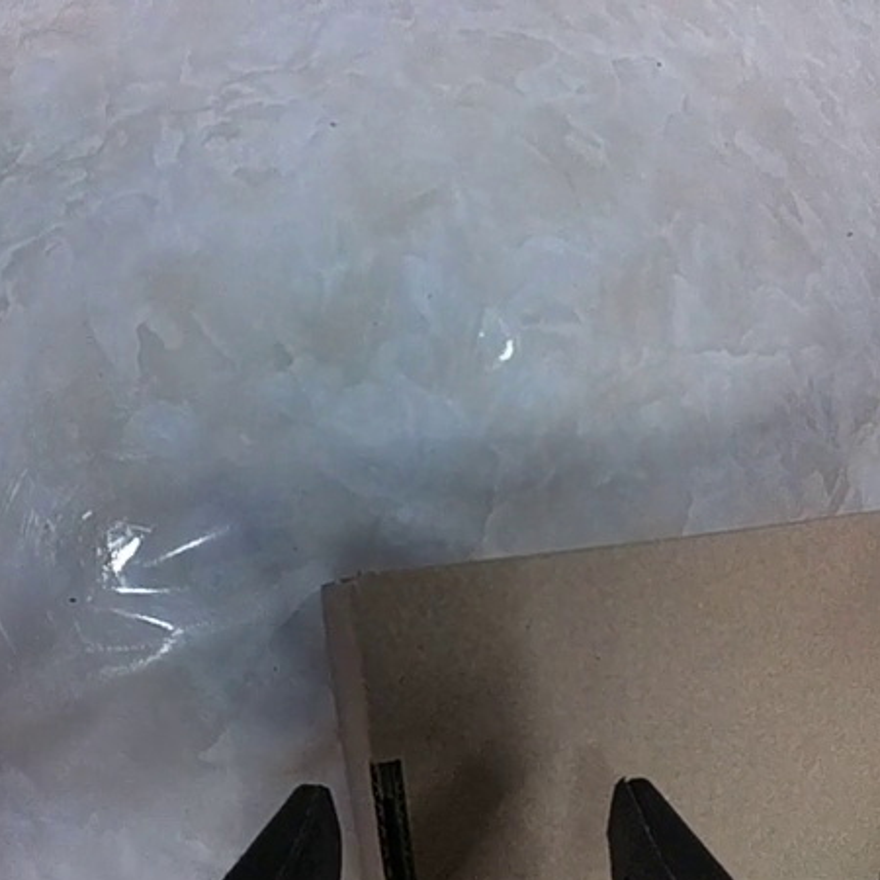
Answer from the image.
the box at (798, 675) forward offset from the gripper tips along the approach axis: 35 mm
required lateral move for the box at (798, 675): right
